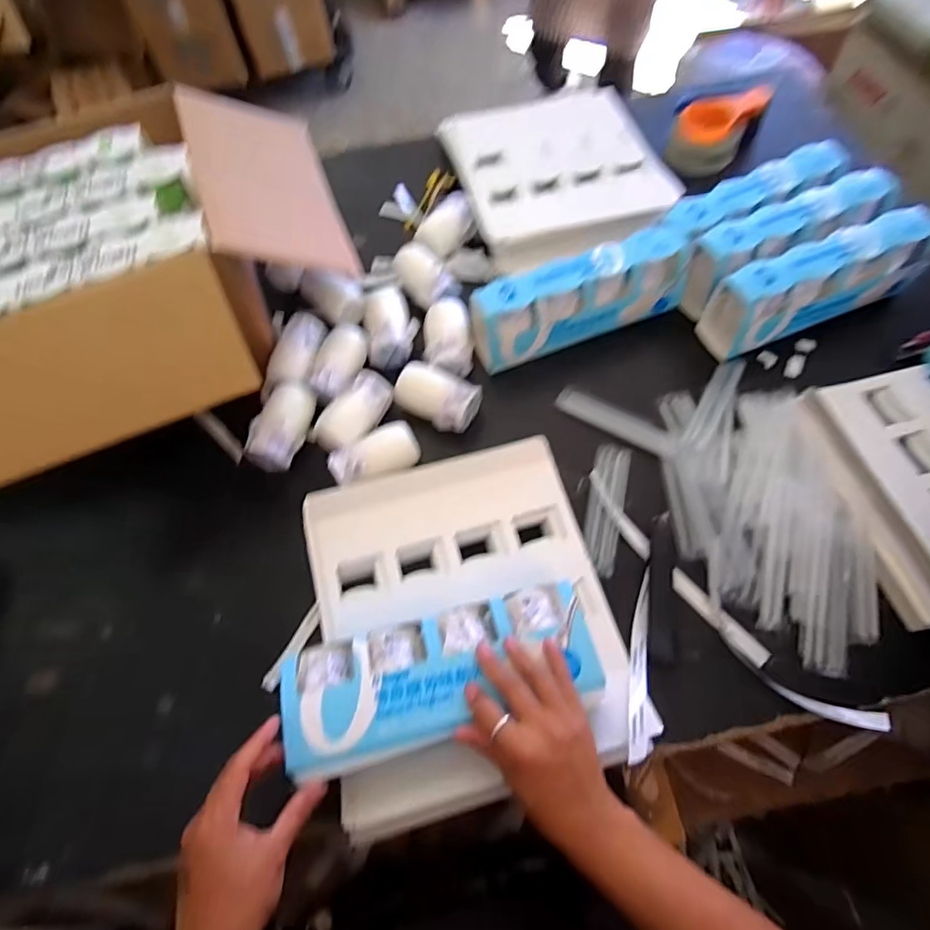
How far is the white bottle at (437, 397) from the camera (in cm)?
65.3
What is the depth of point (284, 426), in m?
0.618
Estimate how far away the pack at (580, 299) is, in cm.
68.0
